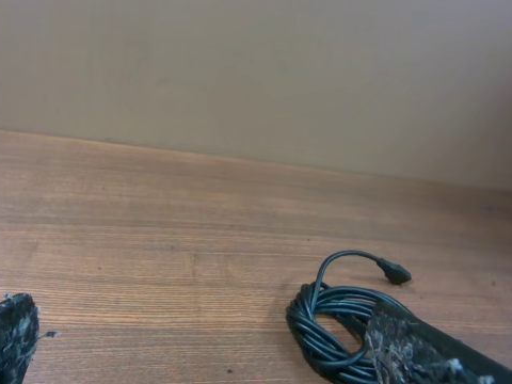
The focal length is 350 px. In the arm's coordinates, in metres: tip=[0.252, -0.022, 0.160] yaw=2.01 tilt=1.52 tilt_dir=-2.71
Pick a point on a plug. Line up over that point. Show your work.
Plug: pixel (397, 275)
Going straight down, the gripper lands: below the image
Gap right in the image ≈ 0.254 m
Gap up in the image ≈ 0.237 m
Image right, in the arm's axes = (cos(yaw), sin(yaw)) = (cos(2.01), sin(2.01)) = (-0.425, 0.905)
Image up, in the arm's axes = (-sin(yaw), cos(yaw)) = (-0.905, -0.425)
Move = gap right × image right + gap up × image up = 0.254 × (-0.425, 0.905) + 0.237 × (-0.905, -0.425) = (-0.322, 0.129) m
Target = tip + move = (0.252, -0.022) + (-0.322, 0.129) = (-0.070, 0.107) m
Length of the move = √((-0.322)² + 0.129²) = 0.347 m
Lined up already (within 0.02 m)? 0.347 ≥ 0.02, so no
